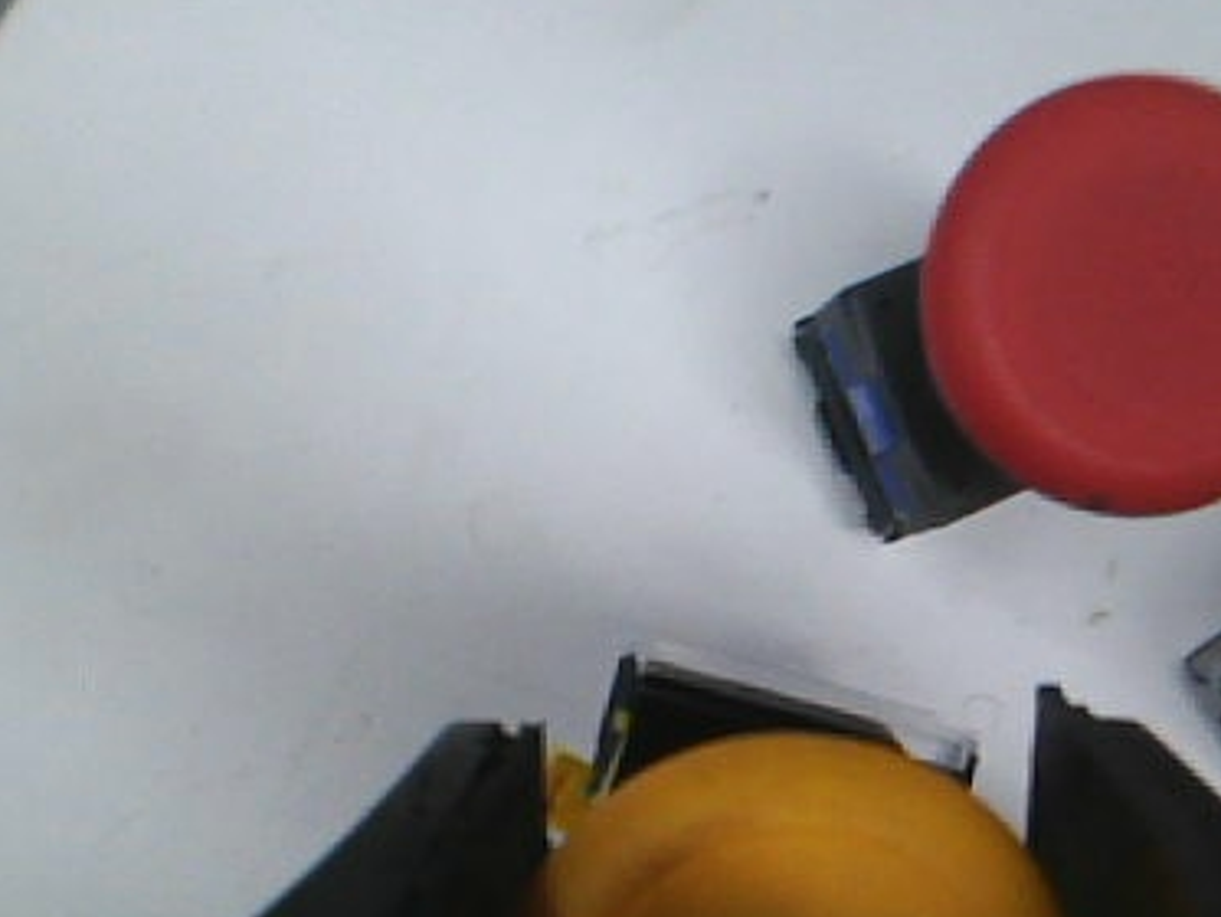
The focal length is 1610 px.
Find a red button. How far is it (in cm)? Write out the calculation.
Position in the image: (1140, 247)
Endpoints: (1135, 76), (1135, 512)
Size in the image = 512 - 76 = 436 px
Actual size ≈ 3.6 cm
Depth = focal length * actual size / size in the image = 1610 * 3.6 / 436 = 13.3 cm
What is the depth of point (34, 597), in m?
0.189
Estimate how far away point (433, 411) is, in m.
0.198
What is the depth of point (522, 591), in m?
0.198
